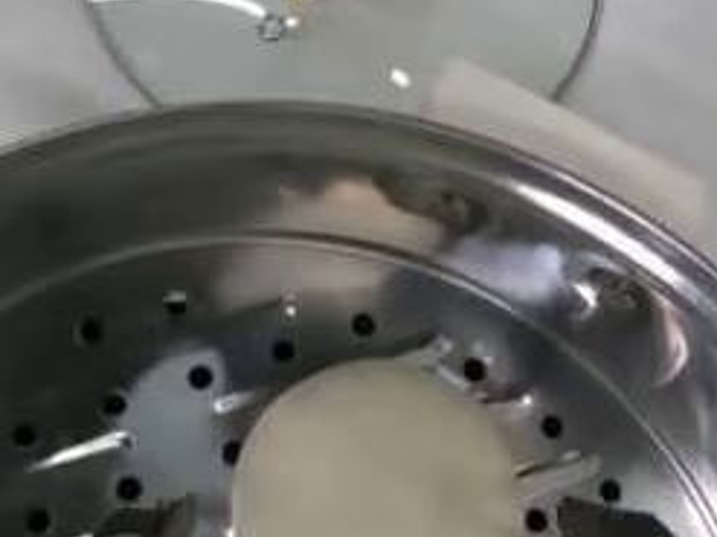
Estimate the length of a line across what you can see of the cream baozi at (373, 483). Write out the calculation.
True span ~ 7.1 cm
Endpoints: (233, 483), (521, 483)
Apparent span = 521 - 233 = 288 px
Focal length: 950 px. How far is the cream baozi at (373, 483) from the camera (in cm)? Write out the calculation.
Distance from the camera = focal length * true span / apparent span = 950 * 7.1 / 288 = 23.4 cm
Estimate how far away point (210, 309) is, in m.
0.271
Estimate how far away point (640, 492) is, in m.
0.262
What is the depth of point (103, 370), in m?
0.263
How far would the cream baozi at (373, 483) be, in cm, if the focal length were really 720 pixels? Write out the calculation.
Distance from the camera = focal length * true span / apparent span = 720 * 7.1 / 288 = 17.8 cm
